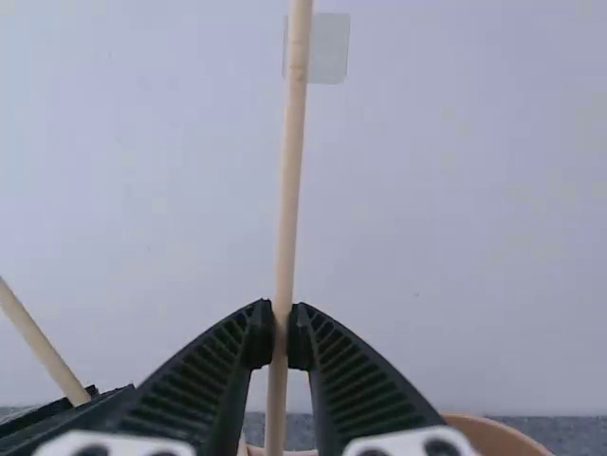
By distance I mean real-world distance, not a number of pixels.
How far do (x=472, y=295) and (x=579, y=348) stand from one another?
0.12 meters

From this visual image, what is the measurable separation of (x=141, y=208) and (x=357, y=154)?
218 mm

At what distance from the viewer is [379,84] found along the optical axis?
37.8 cm

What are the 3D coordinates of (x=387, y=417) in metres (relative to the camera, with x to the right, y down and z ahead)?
(0.014, 0.036, 0.081)

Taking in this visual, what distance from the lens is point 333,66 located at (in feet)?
1.23

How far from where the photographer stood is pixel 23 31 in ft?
1.25

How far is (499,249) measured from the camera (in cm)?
41.0

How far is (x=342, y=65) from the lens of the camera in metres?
0.37

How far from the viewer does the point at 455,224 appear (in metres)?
0.41

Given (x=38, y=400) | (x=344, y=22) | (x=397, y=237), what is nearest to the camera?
(x=344, y=22)

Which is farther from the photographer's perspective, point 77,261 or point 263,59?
point 77,261

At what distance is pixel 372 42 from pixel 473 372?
1.110 ft

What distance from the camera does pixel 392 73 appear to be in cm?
37.5

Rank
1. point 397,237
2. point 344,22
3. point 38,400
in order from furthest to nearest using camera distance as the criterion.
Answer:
1. point 38,400
2. point 397,237
3. point 344,22

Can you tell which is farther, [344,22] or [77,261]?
[77,261]

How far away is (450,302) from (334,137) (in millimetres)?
200

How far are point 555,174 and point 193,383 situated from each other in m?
0.39

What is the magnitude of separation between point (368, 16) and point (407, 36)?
37 millimetres

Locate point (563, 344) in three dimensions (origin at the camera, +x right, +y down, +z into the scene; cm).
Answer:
(25.1, 11.6, 43.0)

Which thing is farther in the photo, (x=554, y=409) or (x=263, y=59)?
(x=554, y=409)

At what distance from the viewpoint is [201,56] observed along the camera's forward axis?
14.91 inches

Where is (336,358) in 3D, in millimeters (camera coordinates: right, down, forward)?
(5, 29, 96)

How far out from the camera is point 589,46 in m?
0.36
